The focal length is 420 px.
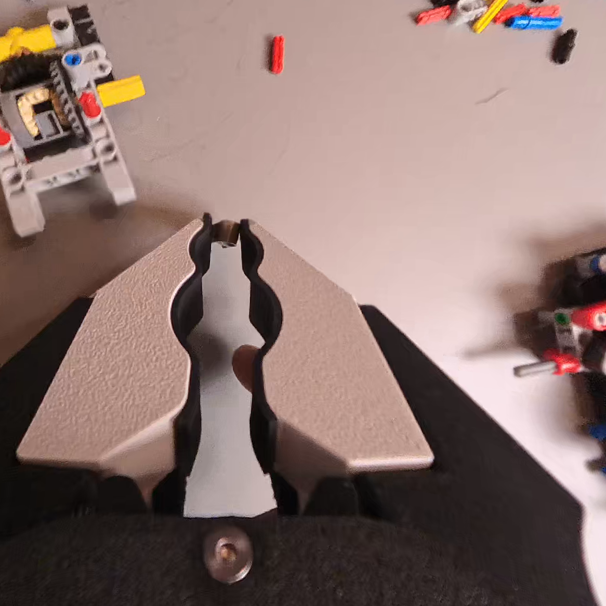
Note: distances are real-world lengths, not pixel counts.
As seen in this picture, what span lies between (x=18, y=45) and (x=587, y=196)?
0.791 ft

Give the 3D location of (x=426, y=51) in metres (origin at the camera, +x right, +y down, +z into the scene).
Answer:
(0.053, -0.114, 0.190)

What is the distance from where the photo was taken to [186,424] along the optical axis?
7.1 centimetres

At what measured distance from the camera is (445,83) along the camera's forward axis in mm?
192

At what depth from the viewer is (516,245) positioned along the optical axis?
0.198 m

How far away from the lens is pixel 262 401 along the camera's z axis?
0.075 m

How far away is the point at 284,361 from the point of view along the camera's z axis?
3.23 inches

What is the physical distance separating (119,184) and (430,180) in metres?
0.130

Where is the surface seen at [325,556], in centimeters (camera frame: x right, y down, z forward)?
(0.2, 2.9, 5.4)

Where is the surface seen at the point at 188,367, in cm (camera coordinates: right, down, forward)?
(-2.2, 1.2, 7.7)

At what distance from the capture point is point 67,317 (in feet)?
0.272

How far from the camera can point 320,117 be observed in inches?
6.91

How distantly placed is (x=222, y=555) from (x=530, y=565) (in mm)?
38

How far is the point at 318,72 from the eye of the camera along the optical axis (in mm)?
176

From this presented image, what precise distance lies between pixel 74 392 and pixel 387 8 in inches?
8.04

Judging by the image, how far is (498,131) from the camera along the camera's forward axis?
198mm
